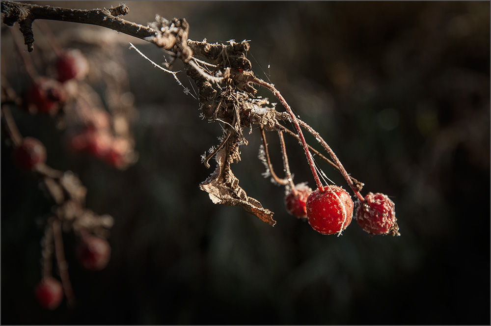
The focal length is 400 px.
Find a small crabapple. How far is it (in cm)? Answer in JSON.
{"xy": [329, 209], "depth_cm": 8.7}
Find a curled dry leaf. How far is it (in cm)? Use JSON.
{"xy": [230, 186], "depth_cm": 8.6}
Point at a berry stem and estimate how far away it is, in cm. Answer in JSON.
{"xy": [295, 124], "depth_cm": 7.9}
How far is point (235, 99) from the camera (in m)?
0.08
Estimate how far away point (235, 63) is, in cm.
7.9
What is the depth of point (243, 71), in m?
0.08
